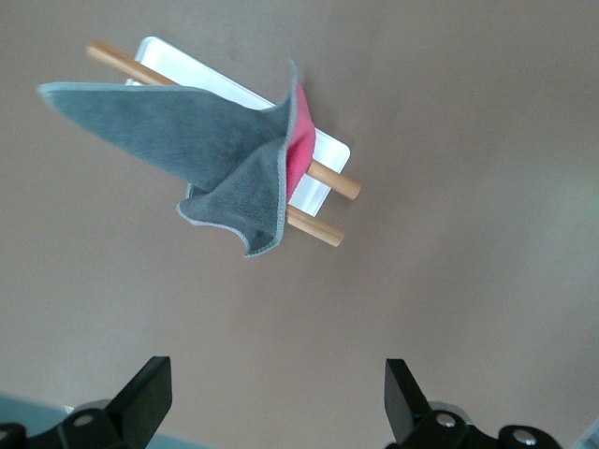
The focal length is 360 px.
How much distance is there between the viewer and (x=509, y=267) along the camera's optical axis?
476 mm

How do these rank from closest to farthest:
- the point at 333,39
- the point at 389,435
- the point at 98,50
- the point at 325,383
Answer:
the point at 98,50 → the point at 333,39 → the point at 325,383 → the point at 389,435

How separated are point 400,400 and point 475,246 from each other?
1.274ft

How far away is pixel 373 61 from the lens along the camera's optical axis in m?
0.383

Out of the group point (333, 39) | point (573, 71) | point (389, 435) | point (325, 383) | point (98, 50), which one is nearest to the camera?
point (98, 50)

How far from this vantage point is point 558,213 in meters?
0.457

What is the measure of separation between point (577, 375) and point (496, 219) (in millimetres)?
305

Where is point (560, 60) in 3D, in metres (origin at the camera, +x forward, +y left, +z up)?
(0.398, -0.285, 0.187)

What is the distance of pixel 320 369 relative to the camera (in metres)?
0.500

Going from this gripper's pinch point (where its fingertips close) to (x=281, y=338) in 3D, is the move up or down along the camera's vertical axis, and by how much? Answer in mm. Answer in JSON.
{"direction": "down", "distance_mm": 83}

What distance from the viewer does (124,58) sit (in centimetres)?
27.1

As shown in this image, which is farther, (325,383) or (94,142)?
(325,383)

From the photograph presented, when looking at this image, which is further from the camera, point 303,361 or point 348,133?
point 303,361

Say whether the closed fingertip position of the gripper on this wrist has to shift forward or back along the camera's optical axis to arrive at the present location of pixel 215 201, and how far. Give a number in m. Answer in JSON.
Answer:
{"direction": "forward", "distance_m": 0.113}

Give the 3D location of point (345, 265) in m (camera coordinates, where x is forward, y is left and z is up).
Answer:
(0.454, -0.054, -0.046)

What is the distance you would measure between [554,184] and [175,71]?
0.460 m

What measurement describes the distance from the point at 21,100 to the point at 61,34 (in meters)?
0.079

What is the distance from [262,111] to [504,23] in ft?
0.930

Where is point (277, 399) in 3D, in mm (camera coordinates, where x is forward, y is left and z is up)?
(510, 35, -242)

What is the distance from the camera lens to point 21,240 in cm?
41.0

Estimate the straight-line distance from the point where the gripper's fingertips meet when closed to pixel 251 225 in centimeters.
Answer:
15.3

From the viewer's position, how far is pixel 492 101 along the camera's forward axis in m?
0.407

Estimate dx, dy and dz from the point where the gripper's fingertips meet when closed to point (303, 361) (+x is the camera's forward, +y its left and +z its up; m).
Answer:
(0.330, -0.012, -0.119)

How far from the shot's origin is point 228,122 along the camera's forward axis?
11.20 inches

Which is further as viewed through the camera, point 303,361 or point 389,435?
point 389,435

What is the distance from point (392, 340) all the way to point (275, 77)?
0.367m

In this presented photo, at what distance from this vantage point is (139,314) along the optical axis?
1.480 feet
